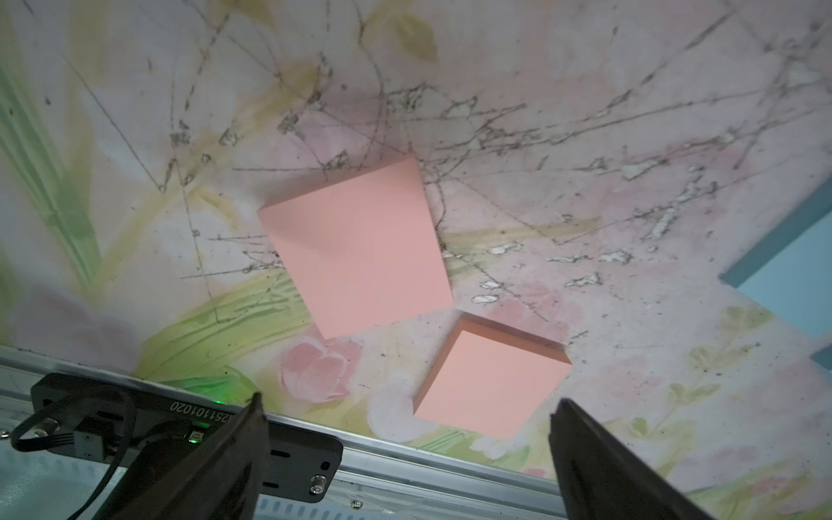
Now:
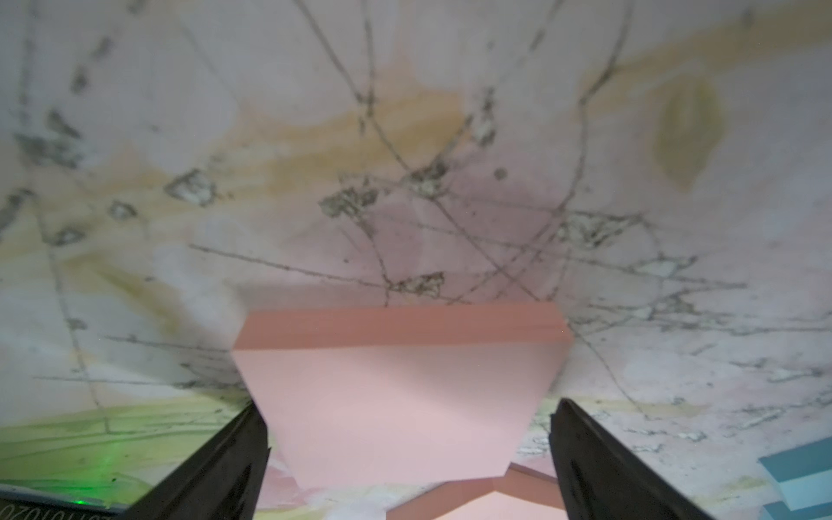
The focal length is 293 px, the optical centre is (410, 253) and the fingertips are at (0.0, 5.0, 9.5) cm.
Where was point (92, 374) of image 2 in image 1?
[205, 270]
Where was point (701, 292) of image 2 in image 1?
[499, 118]
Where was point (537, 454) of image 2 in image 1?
[494, 302]
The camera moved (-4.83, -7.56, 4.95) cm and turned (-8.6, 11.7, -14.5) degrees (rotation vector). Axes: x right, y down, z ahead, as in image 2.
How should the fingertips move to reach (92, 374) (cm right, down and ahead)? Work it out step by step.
Same point in image 1: (205, 270)
Lens distortion: small
Corrected for the turn = (205, 270) rotated by (8.6, -11.7, 14.5) degrees = (104, 153)
Disparity in y = 153 - 374 = -221 px
Pixels from centre = 153 - 253 = -100 px
Depth = (focal length * move down - pixels from centre * move ahead) / disparity = (293 * (-7.56) - (-100) * 4.95) / (-221) = (-2215.08 - (-495)) / (-221) = -1720.08 / (-221) = 7.8 cm
Right of the camera: about -8.5 cm
Down from the camera: about 3.0 cm
From the fingertips = (right, down, depth) - fingertips = (-8.5, 3.0, 7.8) - (0.0, 5.0, 9.5) = (-8.5, -2.0, -1.7) cm
Would the fingertips close on that exact spot? no
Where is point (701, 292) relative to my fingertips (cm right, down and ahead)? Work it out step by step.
Same point in image 1: (499, 118)
Lens distortion: small
Corrected for the turn = (499, 118) rotated by (8.6, -11.7, 14.5) degrees = (478, 90)
Disparity in x = 478 - 701 = -223 px
Pixels from centre = 478 - 410 = 68 px
Depth = (focal length * move right - pixels from centre * move ahead) / disparity = (293 * (-4.83) - 68 * 4.95) / (-223) = (-1415.19 - 336.6) / (-223) = -1751.79 / (-223) = 7.9 cm
Right of the camera = (x - centre x) * depth / focal length = (701 - 410) * 7.9 / 293 = 7.8 cm
Down from the camera = (y - centre y) * depth / focal length = (292 - 253) * 7.9 / 293 = 1.1 cm
From the fingertips = (right, down, depth) - fingertips = (7.8, 1.1, 7.9) - (0.0, 5.0, 9.5) = (7.8, -3.9, -1.6) cm
Would the fingertips close on that exact spot? no
